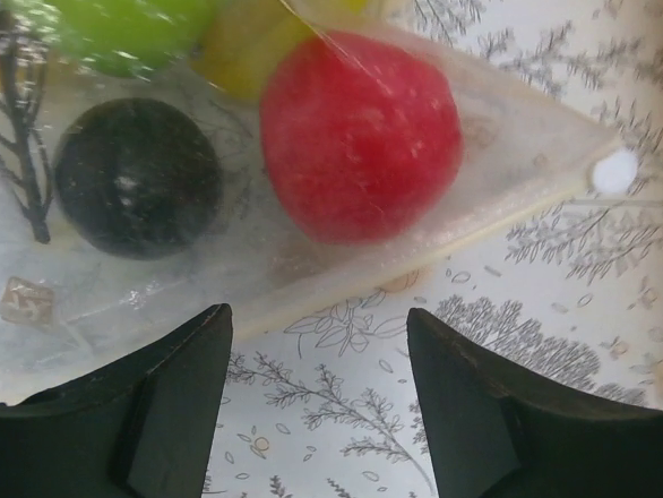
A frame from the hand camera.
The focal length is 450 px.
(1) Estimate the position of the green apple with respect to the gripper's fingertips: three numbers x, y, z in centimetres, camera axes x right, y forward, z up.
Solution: -5.4, -2.9, 8.2
